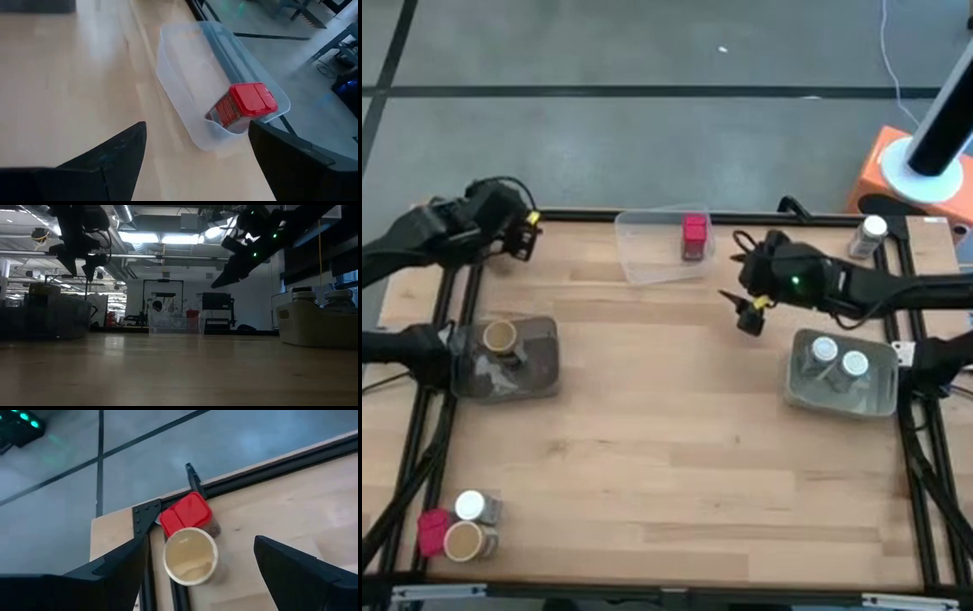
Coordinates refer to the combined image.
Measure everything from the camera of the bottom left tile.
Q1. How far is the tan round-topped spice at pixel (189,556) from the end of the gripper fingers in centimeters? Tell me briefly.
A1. My estimate: 8.1 centimetres.

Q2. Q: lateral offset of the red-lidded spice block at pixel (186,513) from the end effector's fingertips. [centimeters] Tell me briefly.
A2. I'd say 0.3 centimetres left.

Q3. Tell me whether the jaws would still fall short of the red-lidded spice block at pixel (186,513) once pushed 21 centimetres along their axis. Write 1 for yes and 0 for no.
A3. 0

